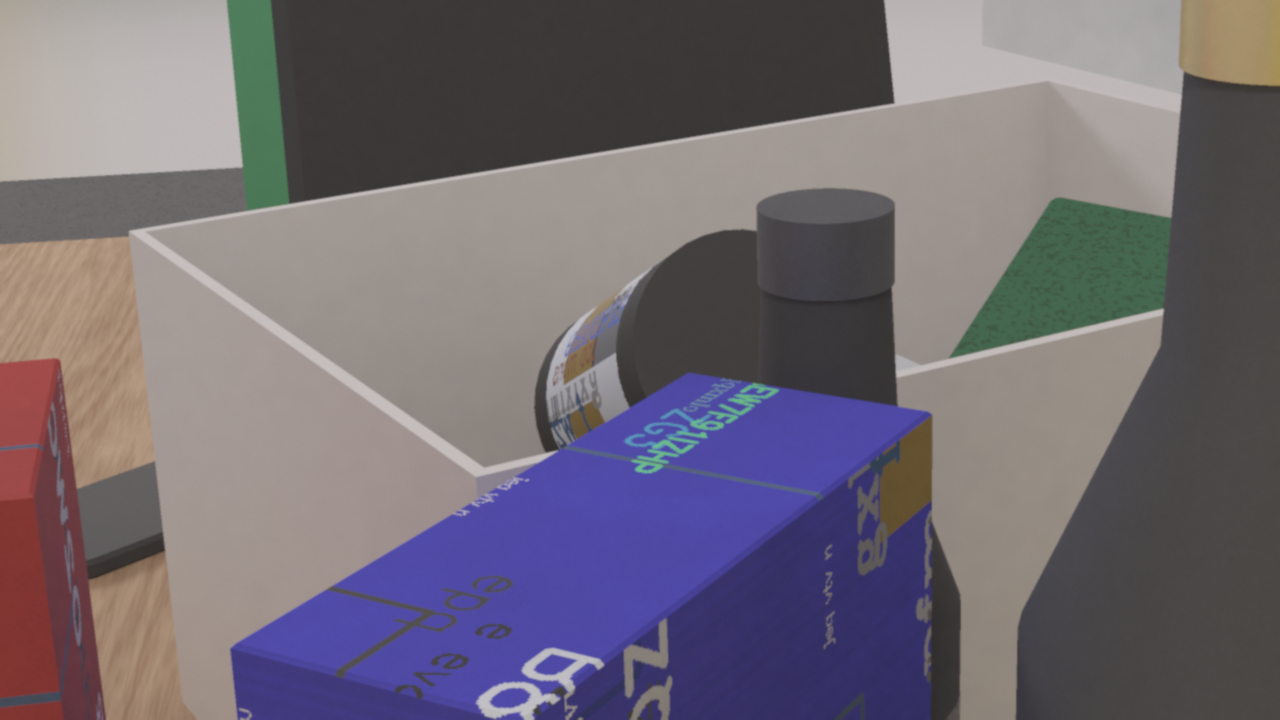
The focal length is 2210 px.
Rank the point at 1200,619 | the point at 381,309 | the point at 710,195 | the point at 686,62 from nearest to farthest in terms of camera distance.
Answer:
1. the point at 1200,619
2. the point at 381,309
3. the point at 710,195
4. the point at 686,62

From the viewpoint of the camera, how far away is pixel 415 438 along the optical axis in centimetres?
52.9

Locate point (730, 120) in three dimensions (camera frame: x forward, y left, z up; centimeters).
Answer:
(128.1, -5.2, 13.9)

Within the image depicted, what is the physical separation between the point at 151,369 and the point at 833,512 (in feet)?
1.229

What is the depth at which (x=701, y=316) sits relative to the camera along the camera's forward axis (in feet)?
1.988

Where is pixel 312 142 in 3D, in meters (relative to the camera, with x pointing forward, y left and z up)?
(1.244, 0.184, 0.122)

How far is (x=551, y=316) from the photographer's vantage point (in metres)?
0.799

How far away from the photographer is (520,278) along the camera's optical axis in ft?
2.588

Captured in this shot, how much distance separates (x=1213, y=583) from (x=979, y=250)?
21.85 inches

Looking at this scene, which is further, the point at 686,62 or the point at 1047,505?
the point at 686,62

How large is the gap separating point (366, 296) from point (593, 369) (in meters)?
0.155

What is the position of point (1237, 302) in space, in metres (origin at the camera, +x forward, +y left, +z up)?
(0.342, -0.092, 0.009)

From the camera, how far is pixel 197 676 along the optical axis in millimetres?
747

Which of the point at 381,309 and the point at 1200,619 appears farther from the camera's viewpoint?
the point at 381,309

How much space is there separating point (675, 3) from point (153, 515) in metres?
0.506

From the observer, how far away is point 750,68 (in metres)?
1.284

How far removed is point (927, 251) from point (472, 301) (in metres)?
0.199

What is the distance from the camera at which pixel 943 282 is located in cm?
88.6

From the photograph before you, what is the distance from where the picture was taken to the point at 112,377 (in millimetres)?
1108

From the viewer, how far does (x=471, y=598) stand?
0.363m

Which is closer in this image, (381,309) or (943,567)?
(943,567)

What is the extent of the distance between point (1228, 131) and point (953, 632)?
0.188 metres

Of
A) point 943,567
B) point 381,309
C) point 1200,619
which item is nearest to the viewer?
point 1200,619
